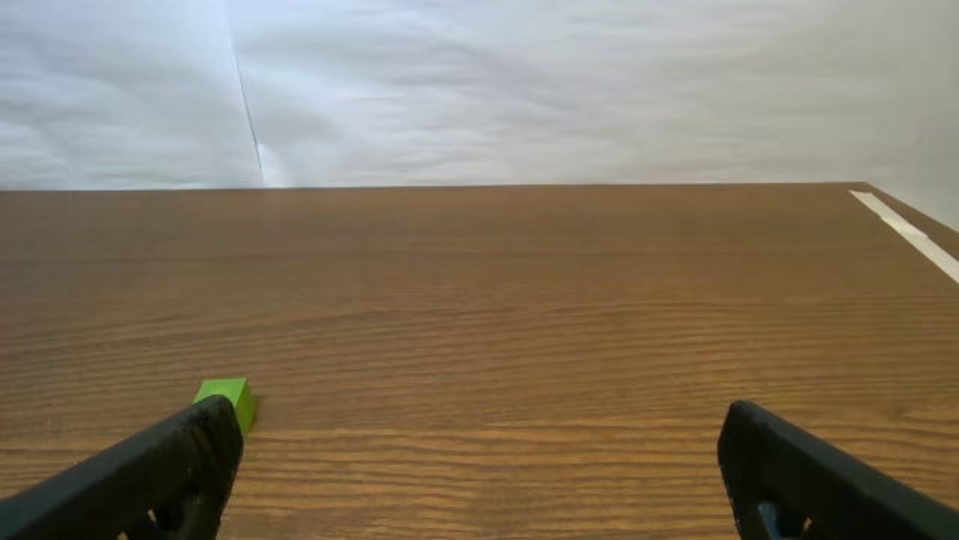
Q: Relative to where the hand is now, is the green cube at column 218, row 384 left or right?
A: It's left for the green cube at column 218, row 384.
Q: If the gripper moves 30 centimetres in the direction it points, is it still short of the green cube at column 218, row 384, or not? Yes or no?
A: No
